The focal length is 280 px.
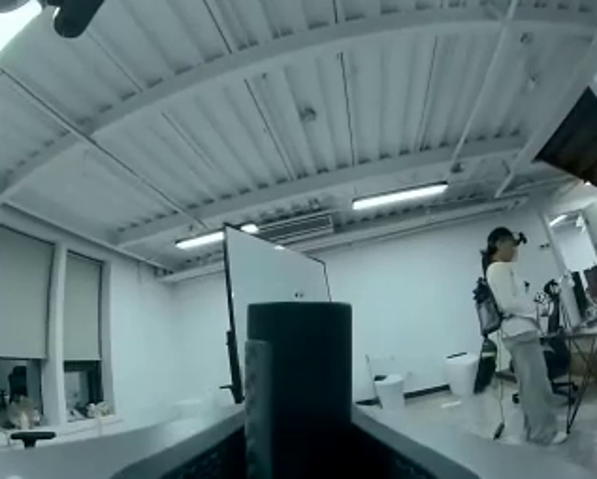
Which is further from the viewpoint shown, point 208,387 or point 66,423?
point 208,387

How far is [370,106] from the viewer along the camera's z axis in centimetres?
239.7

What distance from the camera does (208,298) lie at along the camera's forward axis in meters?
4.579

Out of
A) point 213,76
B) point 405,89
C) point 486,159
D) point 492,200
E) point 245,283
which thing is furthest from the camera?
point 492,200

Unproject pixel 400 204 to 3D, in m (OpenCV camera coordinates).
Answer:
(1.517, -0.539, 4.134)

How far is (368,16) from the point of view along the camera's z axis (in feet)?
5.285

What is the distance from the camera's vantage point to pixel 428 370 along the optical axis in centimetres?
354.3

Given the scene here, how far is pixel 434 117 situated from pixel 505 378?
3412 mm

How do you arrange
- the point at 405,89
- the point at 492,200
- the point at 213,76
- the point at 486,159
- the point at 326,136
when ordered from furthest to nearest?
the point at 492,200
the point at 486,159
the point at 326,136
the point at 405,89
the point at 213,76

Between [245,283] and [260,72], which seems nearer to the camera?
[245,283]

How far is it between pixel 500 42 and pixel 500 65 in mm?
430

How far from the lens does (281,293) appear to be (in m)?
1.721

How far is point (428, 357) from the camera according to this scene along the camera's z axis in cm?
360.7

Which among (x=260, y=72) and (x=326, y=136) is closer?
(x=260, y=72)

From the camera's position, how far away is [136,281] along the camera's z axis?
412.2 cm

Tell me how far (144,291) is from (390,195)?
3.921 meters

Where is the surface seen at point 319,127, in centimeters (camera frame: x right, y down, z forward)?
(18.8, -104.2, 258.1)

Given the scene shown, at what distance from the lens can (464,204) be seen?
13.049 ft

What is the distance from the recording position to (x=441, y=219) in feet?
13.067

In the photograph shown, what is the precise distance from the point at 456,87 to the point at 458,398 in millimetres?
3425

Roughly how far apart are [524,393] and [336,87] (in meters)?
2.650

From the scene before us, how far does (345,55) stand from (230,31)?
820mm

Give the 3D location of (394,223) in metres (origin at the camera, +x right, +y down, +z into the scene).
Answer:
(1.407, -0.250, 4.067)
